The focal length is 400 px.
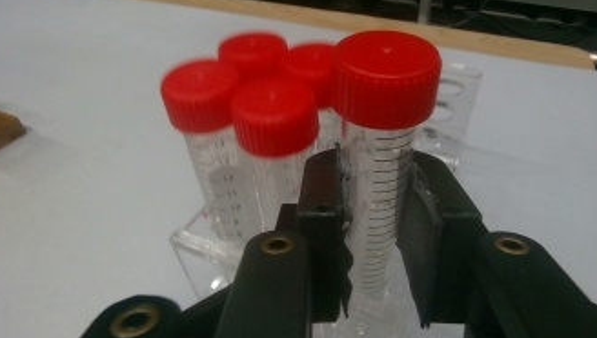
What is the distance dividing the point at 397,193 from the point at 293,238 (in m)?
0.03

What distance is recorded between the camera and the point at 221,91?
0.10 metres

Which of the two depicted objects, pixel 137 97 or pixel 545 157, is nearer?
pixel 545 157

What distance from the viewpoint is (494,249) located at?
2.57 inches

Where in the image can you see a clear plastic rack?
(212, 248)

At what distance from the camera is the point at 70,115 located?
13.19 inches

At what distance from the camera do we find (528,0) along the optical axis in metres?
1.42

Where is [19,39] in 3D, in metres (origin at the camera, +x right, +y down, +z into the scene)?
(-0.308, -0.145, 0.461)

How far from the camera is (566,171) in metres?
0.24

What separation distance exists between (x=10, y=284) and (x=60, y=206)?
5.4cm

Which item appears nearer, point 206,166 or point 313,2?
point 206,166

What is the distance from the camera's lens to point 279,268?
2.57 inches

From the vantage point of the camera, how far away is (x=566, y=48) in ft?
1.33

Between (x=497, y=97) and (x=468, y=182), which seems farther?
(x=497, y=97)

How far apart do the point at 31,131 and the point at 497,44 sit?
1.489 ft

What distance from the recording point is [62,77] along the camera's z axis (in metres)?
0.39

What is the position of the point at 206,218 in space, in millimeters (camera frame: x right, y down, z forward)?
(-32, 18, 143)

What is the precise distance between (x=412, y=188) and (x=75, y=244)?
21.5 centimetres
